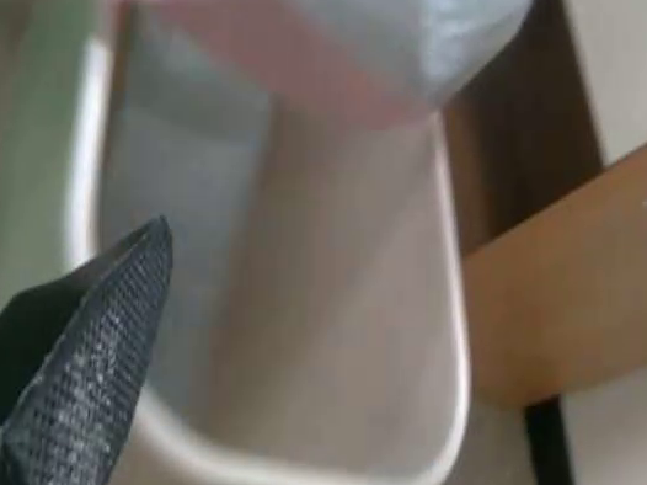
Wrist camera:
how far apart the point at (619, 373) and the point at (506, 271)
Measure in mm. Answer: Looks like 296 mm.
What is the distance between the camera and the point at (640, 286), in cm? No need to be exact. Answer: 51 cm.
